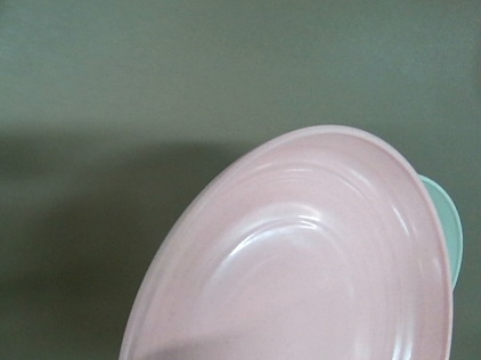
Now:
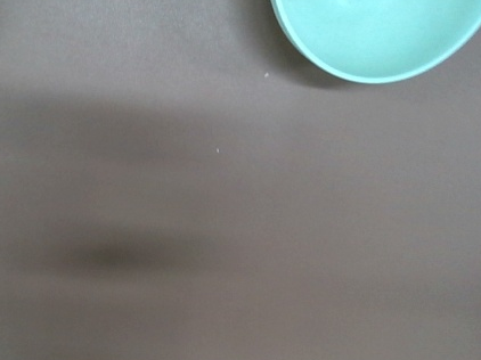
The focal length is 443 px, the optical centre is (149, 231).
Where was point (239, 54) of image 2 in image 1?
out of view
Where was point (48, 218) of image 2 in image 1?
out of view
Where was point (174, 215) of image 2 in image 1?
out of view
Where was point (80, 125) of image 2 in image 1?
out of view
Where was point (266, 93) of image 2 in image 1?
out of view
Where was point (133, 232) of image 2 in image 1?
out of view
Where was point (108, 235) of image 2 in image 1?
out of view
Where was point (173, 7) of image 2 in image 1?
out of view
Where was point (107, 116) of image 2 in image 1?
out of view
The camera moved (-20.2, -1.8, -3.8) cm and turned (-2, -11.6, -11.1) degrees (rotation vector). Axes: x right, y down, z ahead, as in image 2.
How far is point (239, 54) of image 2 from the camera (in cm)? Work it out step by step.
Same point in image 1: out of view, so can't triangulate
Estimated depth ≈ 29.8 cm
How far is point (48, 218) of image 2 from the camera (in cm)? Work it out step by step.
Same point in image 1: out of view, so can't triangulate
Estimated depth ≈ 33.2 cm
